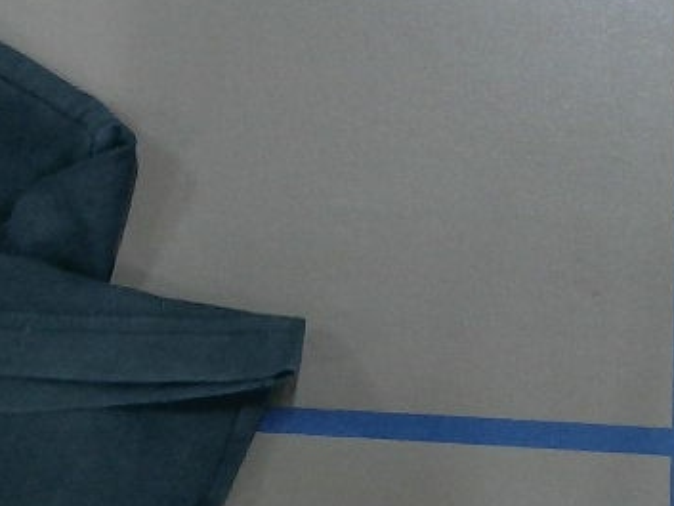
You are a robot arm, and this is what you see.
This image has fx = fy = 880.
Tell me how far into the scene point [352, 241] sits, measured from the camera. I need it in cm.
Approximately 33.3cm.
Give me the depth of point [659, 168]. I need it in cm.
The depth is 31.7cm.
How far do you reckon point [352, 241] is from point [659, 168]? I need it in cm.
Just about 11.8cm.
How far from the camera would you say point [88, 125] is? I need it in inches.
Around 13.6in.
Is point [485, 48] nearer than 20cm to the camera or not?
no
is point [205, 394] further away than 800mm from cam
no
